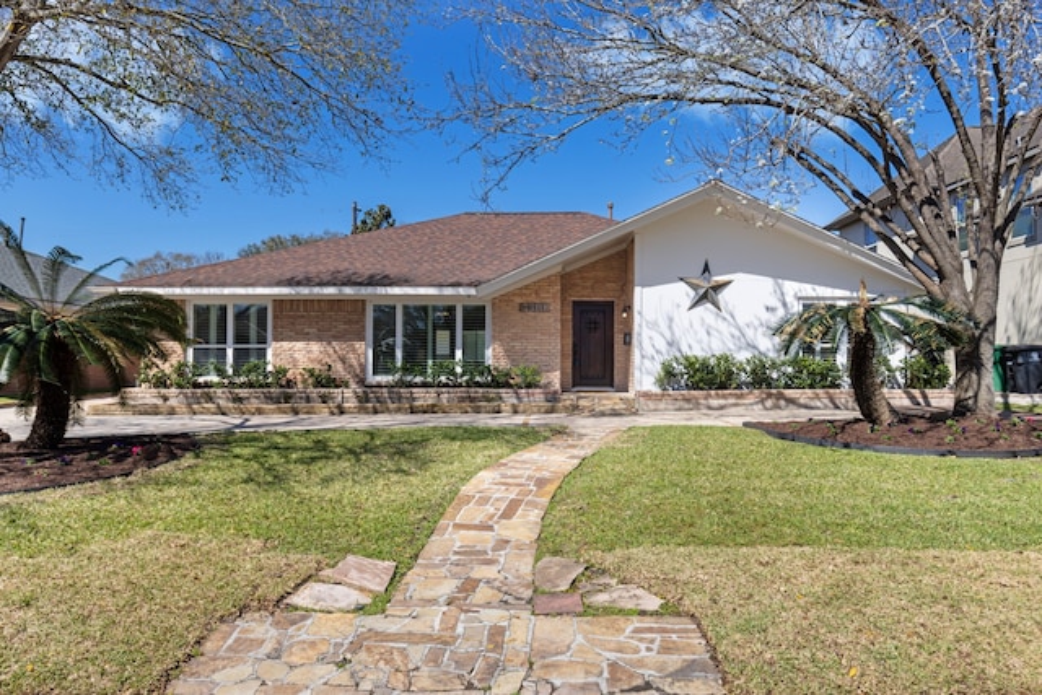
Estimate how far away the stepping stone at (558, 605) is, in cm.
355.2
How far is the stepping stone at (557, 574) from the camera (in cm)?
401.2
